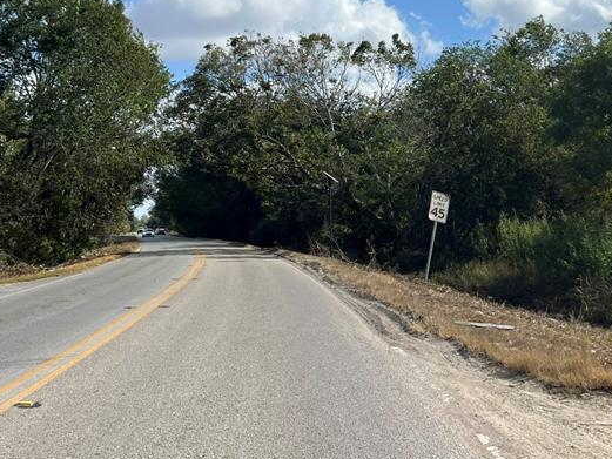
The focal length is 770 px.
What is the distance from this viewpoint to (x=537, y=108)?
102ft

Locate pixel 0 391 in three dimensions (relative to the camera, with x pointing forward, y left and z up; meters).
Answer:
(7.62, 3.04, -1.61)

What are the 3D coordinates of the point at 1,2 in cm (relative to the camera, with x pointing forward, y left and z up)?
(3172, 1299, 967)

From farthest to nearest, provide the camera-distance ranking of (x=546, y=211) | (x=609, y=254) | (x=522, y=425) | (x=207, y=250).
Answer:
(x=207, y=250)
(x=546, y=211)
(x=609, y=254)
(x=522, y=425)

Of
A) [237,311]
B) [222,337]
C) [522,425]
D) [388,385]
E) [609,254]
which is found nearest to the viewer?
[522,425]

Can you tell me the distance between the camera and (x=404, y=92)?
44.5 m

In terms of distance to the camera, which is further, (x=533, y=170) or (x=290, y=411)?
(x=533, y=170)

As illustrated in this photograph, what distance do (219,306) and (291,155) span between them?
29.1m

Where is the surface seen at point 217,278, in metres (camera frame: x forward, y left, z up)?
(23.87, 2.74, -1.51)

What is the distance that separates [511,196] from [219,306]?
18.5 m

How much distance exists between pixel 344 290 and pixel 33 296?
8.20 metres

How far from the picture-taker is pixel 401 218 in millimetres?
38110

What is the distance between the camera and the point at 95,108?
112ft

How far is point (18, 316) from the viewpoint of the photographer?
14278 mm

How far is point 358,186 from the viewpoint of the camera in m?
41.4

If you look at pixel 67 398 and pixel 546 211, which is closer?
pixel 67 398

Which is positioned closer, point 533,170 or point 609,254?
point 609,254

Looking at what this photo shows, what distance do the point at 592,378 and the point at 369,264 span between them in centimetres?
2516

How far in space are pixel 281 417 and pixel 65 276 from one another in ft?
73.8

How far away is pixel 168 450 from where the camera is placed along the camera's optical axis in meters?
5.83

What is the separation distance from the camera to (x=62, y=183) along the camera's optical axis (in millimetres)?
34064

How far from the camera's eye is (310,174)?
4403 centimetres

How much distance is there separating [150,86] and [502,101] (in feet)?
60.1
